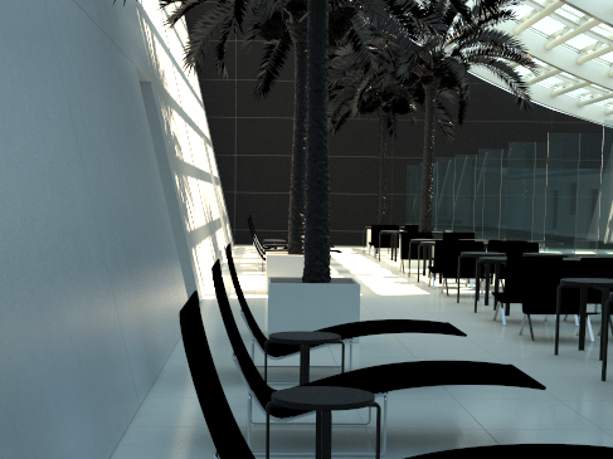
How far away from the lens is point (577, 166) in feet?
58.1

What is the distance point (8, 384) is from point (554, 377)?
6258 millimetres

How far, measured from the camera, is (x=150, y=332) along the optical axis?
9.68m

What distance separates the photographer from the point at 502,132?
1469 inches

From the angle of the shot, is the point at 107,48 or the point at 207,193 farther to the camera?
the point at 207,193

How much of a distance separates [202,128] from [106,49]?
1976cm

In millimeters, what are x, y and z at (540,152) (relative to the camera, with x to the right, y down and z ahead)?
(4231, -1366, 20156)

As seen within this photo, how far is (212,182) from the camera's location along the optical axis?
29.8 metres

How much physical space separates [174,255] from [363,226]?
23.8 meters

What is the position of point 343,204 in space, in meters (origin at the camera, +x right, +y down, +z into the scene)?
(1.22, -0.82, 37.16)

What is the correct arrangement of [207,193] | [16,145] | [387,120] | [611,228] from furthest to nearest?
[387,120], [207,193], [611,228], [16,145]

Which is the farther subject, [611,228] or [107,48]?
[611,228]

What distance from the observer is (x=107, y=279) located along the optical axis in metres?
7.93

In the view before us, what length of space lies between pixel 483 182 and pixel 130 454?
694 inches

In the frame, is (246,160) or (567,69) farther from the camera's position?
(246,160)

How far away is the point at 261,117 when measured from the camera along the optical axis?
3701 centimetres

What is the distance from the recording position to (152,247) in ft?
37.6

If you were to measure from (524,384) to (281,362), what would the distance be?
4.07 meters

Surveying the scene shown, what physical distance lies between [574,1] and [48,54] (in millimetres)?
18920

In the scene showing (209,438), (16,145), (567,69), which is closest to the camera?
(16,145)

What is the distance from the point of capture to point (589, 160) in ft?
56.2

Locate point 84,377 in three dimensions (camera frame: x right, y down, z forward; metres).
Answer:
(-1.28, 0.85, 6.26)

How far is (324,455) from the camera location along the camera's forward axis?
554 centimetres
